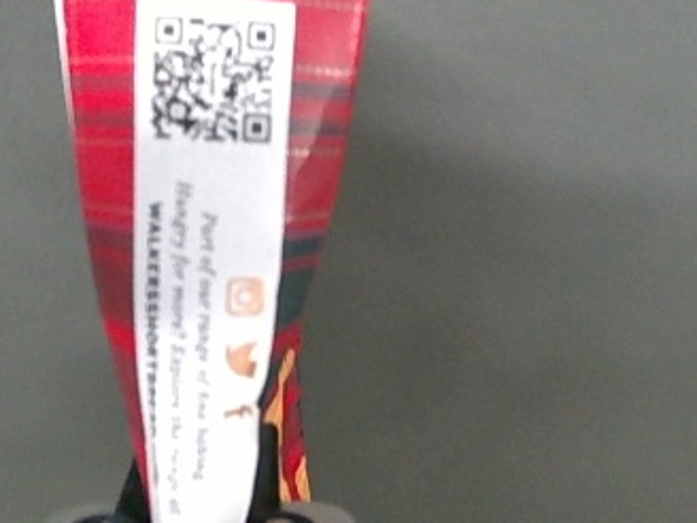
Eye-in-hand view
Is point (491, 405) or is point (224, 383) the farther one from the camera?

point (491, 405)

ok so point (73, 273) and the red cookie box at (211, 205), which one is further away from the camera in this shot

point (73, 273)

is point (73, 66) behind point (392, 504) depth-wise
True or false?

false

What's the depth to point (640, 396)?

29.8 cm

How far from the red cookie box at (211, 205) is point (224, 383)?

2.5 cm

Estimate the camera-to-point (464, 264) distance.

27.5 cm

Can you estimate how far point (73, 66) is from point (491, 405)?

22.1 cm

